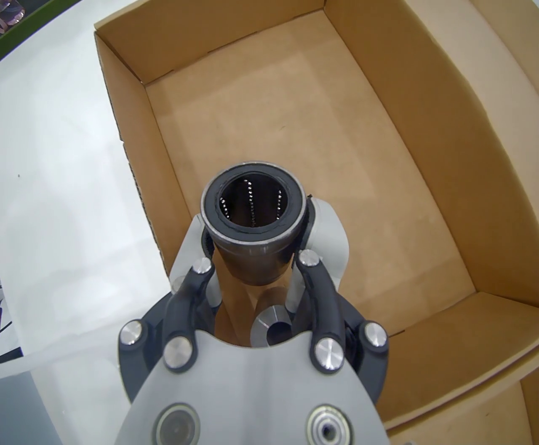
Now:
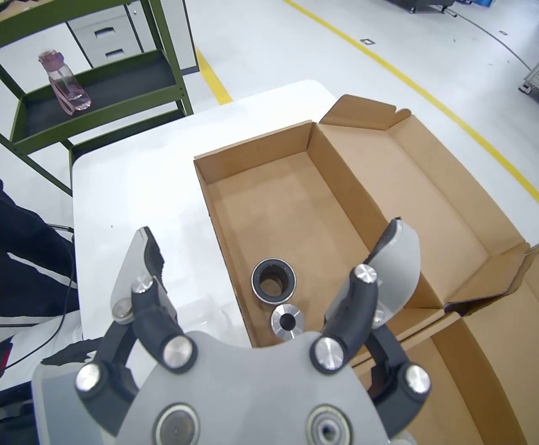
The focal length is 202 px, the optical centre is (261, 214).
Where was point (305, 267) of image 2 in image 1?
hidden
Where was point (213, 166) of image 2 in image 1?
[141, 45]
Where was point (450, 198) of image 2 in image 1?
out of view
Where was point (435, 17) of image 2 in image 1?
out of view
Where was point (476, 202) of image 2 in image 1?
out of view
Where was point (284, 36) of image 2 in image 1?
out of view
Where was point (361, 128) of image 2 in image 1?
out of view
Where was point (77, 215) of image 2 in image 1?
out of view
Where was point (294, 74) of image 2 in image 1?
out of view
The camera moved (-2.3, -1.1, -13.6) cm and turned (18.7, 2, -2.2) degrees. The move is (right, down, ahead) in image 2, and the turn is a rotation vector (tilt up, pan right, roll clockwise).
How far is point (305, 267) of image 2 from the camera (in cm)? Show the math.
Match in image 1: hidden, so can't triangulate
Depth ≈ 29.3 cm
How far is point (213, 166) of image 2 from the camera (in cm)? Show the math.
Match in image 1: (141, 45)
Lens distortion: too large to triangulate
Depth ≈ 33.3 cm
